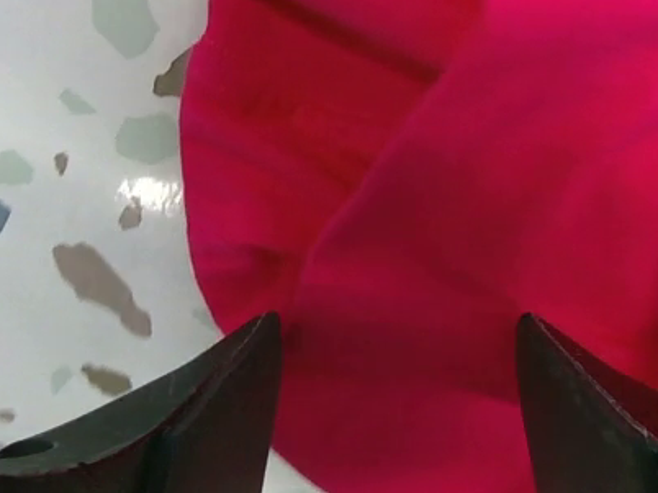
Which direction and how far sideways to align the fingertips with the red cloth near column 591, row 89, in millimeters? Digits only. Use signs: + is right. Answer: +35
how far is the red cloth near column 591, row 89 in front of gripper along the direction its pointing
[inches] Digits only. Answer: 0.6
